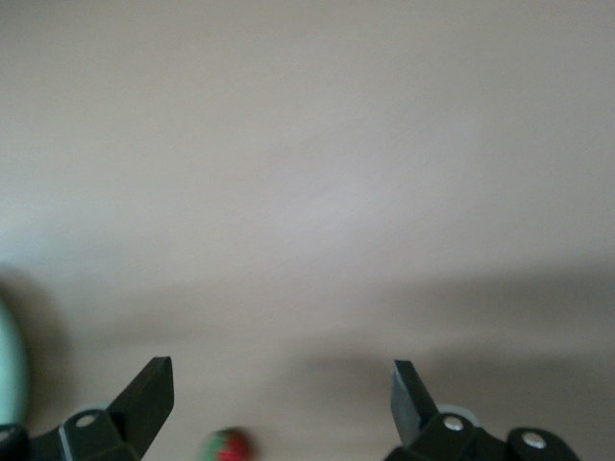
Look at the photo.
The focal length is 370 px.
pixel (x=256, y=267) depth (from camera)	0.261 m
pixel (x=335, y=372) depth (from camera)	0.242 m
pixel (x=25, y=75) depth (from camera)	0.340 m
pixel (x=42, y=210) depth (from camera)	0.332 m
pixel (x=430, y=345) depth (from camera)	0.223 m
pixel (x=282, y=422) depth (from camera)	0.254 m
